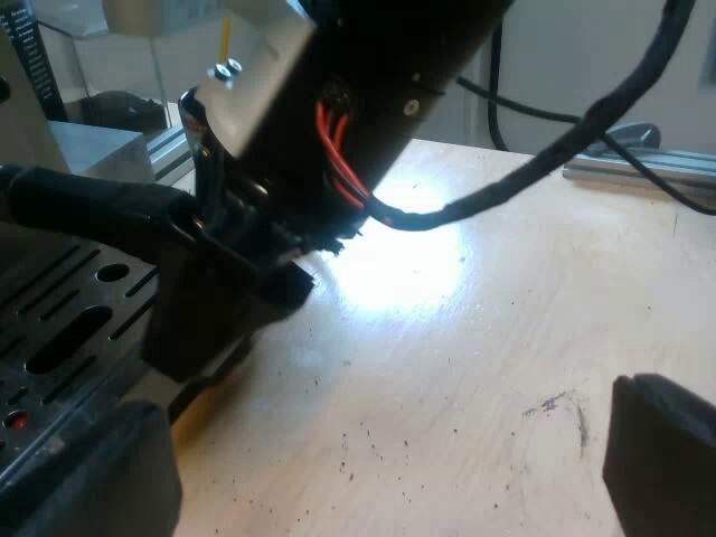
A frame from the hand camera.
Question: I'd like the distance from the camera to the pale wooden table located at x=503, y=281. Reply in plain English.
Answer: The depth is 476 millimeters.

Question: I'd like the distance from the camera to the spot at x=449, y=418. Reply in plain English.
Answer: The depth is 375 millimeters.

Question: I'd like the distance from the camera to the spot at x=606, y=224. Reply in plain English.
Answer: The depth is 531 millimeters.

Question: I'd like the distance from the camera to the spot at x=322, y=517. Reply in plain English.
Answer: The depth is 328 millimeters.

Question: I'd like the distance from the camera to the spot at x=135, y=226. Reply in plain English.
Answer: The depth is 269 millimeters.

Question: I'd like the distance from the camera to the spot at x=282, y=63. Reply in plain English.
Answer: The depth is 215 millimeters.

